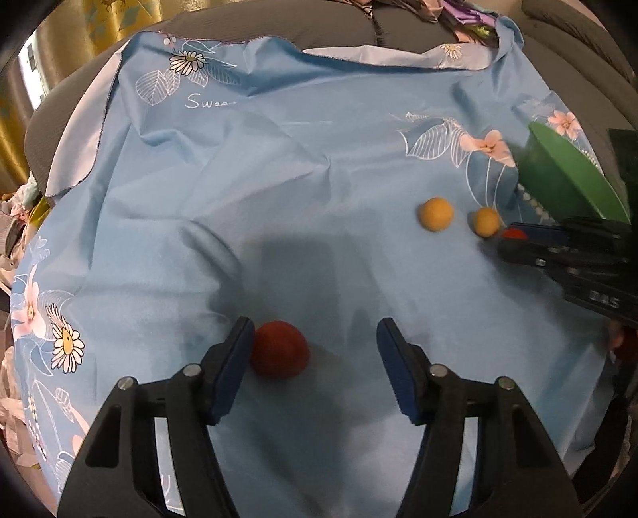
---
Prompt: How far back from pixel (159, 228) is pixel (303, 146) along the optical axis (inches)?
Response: 2.6 inches

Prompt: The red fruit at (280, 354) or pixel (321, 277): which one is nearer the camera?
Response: the red fruit at (280, 354)

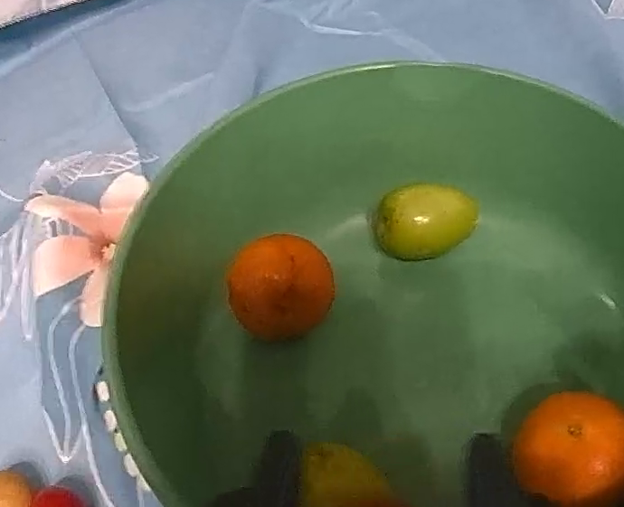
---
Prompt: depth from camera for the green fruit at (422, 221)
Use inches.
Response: 9.1 inches

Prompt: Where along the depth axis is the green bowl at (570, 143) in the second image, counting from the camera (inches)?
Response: 8.2 inches

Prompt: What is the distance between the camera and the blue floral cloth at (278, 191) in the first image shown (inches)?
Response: 6.6 inches

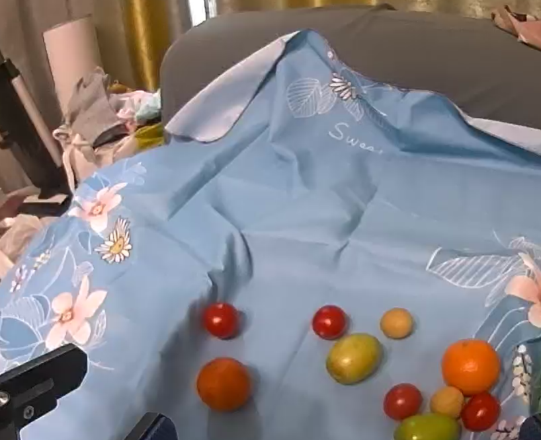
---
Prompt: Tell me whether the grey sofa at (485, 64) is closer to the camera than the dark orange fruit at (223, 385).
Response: no

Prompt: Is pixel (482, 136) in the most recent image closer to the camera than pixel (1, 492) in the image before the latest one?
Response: no

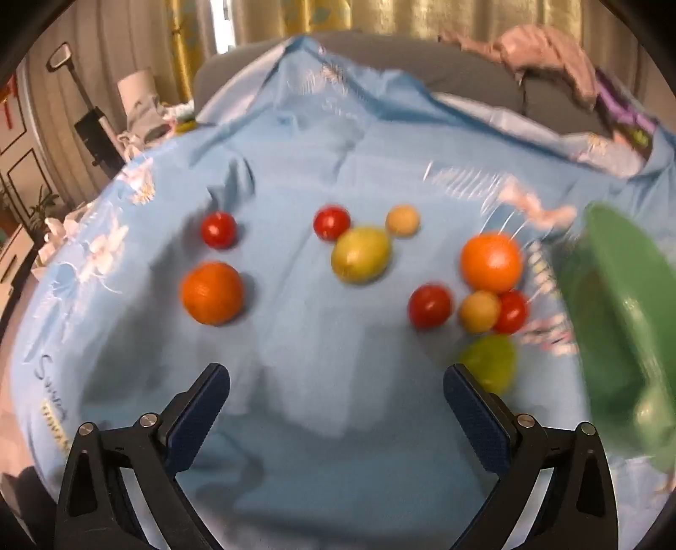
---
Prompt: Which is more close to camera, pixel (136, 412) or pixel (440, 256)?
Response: pixel (136, 412)

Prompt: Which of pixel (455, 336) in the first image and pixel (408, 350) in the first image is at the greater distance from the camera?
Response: pixel (455, 336) in the first image

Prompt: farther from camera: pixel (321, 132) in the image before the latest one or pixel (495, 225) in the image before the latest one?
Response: pixel (321, 132) in the image before the latest one

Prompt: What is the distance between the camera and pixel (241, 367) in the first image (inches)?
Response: 3.6 inches

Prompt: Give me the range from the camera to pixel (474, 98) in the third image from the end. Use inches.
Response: 8.7 inches

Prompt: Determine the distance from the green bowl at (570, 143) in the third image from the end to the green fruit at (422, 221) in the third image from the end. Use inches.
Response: 2.8 inches

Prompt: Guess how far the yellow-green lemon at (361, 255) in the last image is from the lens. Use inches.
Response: 6.2 inches

